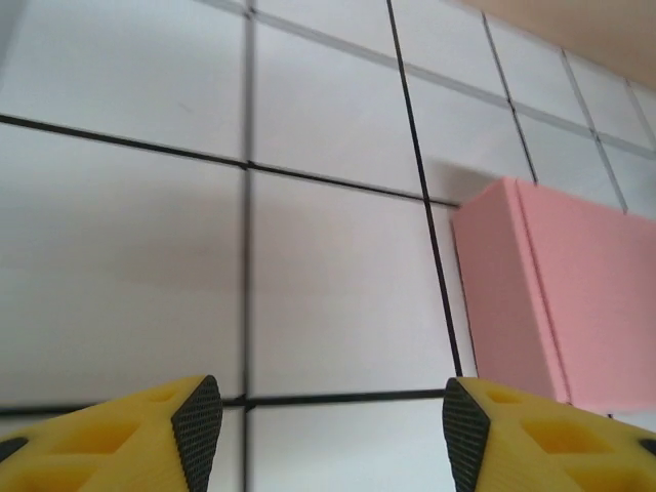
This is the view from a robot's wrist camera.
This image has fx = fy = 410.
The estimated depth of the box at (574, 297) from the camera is 177 millimeters.
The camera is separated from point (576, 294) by 178 millimeters.
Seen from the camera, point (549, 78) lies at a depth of 349 millimeters.
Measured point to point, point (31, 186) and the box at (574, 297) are 220 millimeters apart.
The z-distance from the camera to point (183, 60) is 190 millimeters.
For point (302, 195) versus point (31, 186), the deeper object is point (302, 195).
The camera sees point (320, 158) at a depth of 202 millimeters.
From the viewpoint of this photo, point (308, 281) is 172 millimeters away.
